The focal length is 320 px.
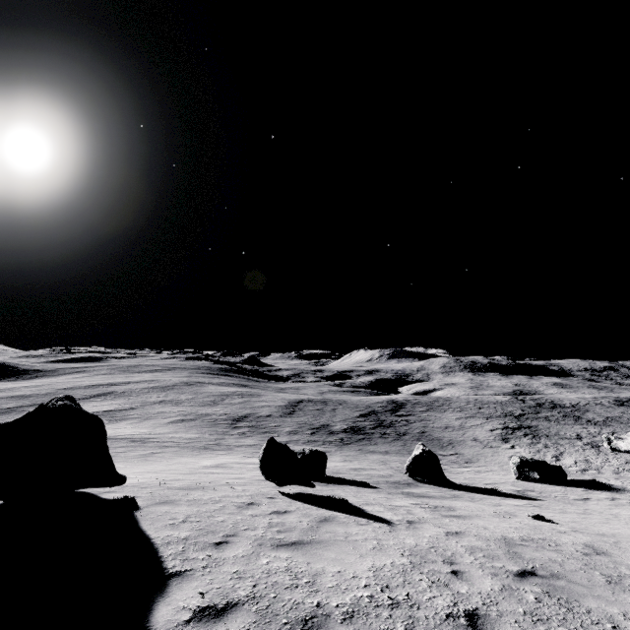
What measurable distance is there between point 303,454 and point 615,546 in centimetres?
1244

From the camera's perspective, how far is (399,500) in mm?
11594

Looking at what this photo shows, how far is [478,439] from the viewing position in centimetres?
3950

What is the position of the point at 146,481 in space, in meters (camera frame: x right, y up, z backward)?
(-6.13, -6.06, -11.44)

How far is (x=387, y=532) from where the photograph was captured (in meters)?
7.02

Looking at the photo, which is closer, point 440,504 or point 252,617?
point 252,617

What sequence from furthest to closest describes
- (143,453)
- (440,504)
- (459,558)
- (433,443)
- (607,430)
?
(607,430), (433,443), (143,453), (440,504), (459,558)

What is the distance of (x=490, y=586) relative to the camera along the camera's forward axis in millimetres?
4988

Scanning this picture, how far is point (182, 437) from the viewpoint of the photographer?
30.5 metres

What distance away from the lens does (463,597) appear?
180 inches

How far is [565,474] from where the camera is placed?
67.8 feet

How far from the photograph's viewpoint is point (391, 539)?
6.56m

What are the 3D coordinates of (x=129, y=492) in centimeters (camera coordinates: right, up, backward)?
(-528, -506, -897)

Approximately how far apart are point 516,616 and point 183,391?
75.6m

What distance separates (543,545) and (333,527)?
4809mm

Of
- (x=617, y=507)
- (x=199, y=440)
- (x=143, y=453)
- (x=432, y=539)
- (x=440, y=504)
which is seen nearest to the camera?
(x=432, y=539)

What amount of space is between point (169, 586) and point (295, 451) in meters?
13.7

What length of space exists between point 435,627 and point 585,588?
343 cm

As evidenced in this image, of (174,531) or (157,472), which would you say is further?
(157,472)

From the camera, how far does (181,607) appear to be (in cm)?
388

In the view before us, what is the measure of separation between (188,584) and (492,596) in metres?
4.43

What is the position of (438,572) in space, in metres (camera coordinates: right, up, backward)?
(2.07, -4.32, -5.29)

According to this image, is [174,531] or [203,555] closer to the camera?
[203,555]
